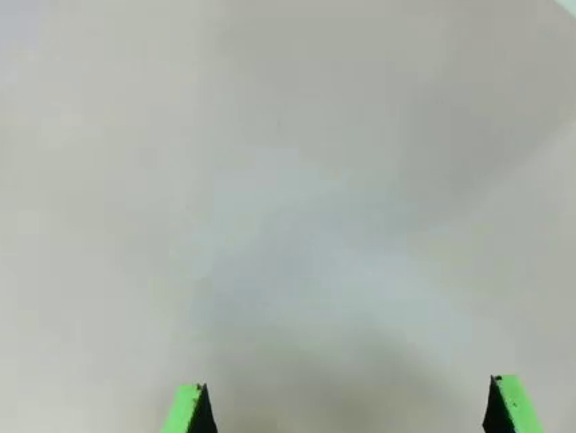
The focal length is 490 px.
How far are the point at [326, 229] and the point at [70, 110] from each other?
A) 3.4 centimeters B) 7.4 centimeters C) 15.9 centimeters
C
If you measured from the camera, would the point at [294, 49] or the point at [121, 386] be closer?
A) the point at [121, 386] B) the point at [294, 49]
A
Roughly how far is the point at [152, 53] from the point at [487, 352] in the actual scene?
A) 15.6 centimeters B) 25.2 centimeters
B
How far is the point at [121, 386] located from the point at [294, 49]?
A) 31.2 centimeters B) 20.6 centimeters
B
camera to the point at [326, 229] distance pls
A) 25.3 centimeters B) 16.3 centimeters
A
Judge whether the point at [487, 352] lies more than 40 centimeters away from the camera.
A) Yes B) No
B
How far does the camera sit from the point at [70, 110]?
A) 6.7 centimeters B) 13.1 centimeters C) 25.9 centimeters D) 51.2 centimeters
C
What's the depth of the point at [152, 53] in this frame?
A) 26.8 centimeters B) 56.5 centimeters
A
